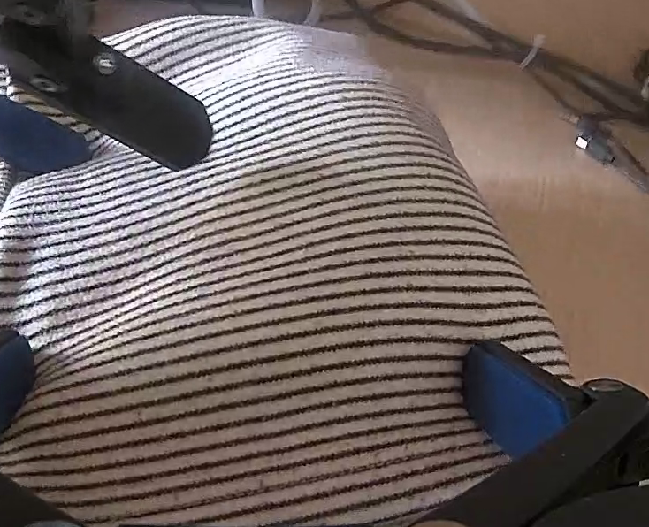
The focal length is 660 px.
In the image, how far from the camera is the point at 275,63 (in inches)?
6.87

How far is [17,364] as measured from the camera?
4.49 inches

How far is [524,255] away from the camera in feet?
0.89

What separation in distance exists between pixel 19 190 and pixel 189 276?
6.8cm

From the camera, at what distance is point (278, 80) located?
0.551ft

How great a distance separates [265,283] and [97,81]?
5.5 centimetres

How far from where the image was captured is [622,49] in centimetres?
38.8

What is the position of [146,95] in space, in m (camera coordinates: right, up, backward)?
(-0.038, 0.036, -0.136)

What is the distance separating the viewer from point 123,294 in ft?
0.44

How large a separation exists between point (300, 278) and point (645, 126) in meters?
0.33

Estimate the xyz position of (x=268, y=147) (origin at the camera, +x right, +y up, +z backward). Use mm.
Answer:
(-13, 27, -153)

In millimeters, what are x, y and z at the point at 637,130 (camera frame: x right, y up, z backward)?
(195, 76, -371)

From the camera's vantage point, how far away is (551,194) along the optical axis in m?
0.31

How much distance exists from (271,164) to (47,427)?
7.6 centimetres

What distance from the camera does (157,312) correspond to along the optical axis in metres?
0.13

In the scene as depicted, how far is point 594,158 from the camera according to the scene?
344 millimetres

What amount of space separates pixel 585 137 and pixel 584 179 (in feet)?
0.15

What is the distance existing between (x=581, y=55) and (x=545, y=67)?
0.04 meters
